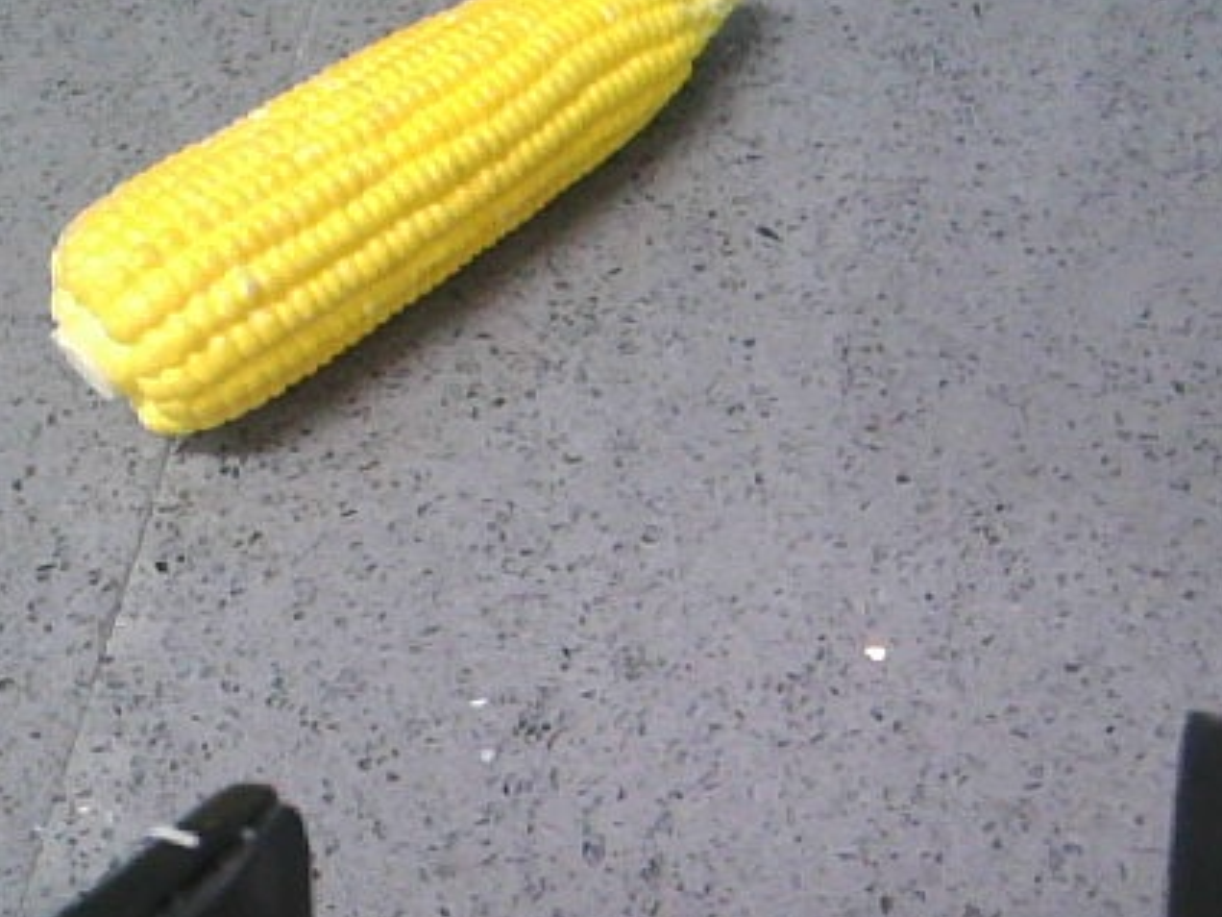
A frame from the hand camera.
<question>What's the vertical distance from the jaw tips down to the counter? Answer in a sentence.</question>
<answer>I'd estimate 13.3 cm.</answer>
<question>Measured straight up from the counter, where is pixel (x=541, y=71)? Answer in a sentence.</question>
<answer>It's 3.9 cm up.</answer>
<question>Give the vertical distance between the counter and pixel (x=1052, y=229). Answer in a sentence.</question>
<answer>Its height is 0.0 cm.</answer>
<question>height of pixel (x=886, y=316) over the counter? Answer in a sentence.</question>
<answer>It's 0.0 cm up.</answer>
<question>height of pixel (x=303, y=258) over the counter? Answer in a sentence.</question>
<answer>Its height is 3.8 cm.</answer>
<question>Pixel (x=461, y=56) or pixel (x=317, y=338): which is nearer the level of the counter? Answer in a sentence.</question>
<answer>It's pixel (x=317, y=338).</answer>
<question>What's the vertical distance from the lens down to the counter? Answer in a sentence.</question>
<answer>The camera is at 24.8 cm.</answer>
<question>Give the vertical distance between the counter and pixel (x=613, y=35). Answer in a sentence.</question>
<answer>It's 3.6 cm up.</answer>
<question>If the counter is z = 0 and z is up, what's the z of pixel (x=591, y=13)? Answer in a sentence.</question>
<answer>Its height is 3.9 cm.</answer>
